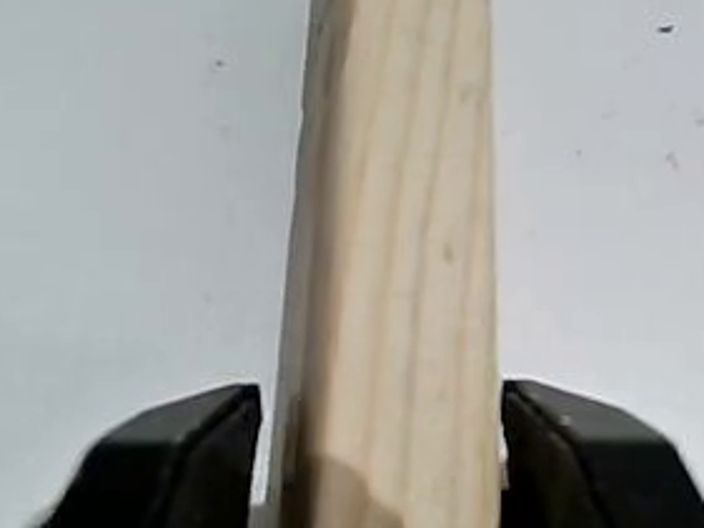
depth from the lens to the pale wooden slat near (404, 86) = 0.11 meters
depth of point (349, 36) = 0.11 meters
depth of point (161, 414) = 0.09 meters
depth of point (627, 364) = 0.12 meters
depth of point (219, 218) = 0.12 meters
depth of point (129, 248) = 0.12 meters
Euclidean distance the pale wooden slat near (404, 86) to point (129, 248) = 0.05 meters
